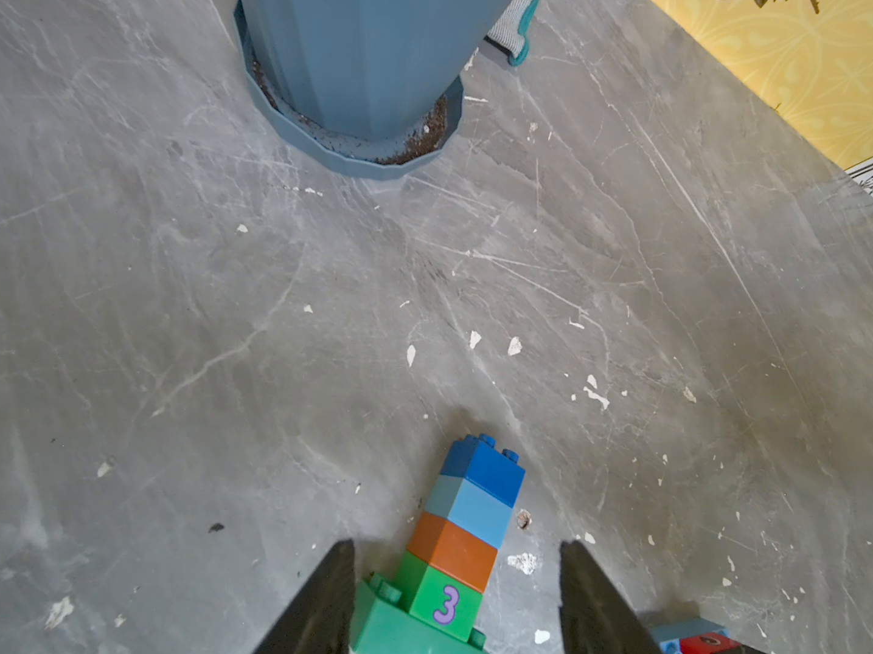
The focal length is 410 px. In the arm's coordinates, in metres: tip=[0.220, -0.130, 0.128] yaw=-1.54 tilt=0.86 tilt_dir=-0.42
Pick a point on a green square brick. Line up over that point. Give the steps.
Green square brick: pixel (445, 602)
Going straight down, the gripper lands at: (342, 510)
Gap right in the picture: about 0.040 m
Gap up in the picture: about -0.034 m
Picture right, in the arm's axes = (cos(yaw), sin(yaw)) = (cos(-1.54), sin(-1.54)) = (0.031, -1.000)
Picture up, in the arm's axes = (-sin(yaw), cos(yaw)) = (1.000, 0.031)
Move = gap right * picture right + gap up * picture up = 0.040 * (0.031, -1.000) + (-0.034) * (1.000, 0.031) = (-0.033, -0.041) m
New position = tip + move = (0.220, -0.130) + (-0.033, -0.041) = (0.187, -0.171) m
Distance to move = sqrt((-0.033)^2 + (-0.041)^2) = 0.053 m
Lined up already (within 0.02 m)? 0.053 >= 0.02, so no
